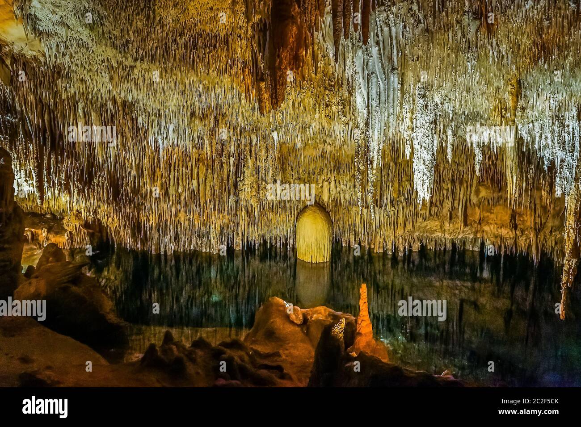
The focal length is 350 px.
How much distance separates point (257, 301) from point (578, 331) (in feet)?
17.2

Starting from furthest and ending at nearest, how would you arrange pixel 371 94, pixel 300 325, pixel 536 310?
pixel 536 310, pixel 300 325, pixel 371 94

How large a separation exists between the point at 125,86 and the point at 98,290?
10.8 ft

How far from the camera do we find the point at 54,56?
4102 mm

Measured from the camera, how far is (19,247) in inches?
186

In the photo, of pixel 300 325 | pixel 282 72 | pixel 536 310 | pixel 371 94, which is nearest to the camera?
pixel 282 72

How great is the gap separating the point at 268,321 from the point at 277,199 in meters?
3.28

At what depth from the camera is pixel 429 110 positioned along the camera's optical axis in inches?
202

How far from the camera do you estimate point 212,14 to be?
3.41 m

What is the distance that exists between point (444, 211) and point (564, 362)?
358 cm

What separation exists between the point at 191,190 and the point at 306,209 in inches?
99.6

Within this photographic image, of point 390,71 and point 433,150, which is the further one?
point 433,150

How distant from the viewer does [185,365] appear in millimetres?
4211

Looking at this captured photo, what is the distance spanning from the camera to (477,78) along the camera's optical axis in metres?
4.46

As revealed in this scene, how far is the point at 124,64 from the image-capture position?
421cm

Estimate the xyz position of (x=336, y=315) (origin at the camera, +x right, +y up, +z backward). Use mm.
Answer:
(697, -1539, -5242)

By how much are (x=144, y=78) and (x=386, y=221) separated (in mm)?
5785

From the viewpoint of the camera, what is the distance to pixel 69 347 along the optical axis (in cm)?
454

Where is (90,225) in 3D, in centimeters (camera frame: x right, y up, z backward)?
(-375, -23, -654)

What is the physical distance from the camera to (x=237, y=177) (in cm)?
718

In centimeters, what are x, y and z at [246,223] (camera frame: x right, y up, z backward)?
(-99, -23, -782)

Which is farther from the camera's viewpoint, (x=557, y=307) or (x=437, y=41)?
(x=557, y=307)
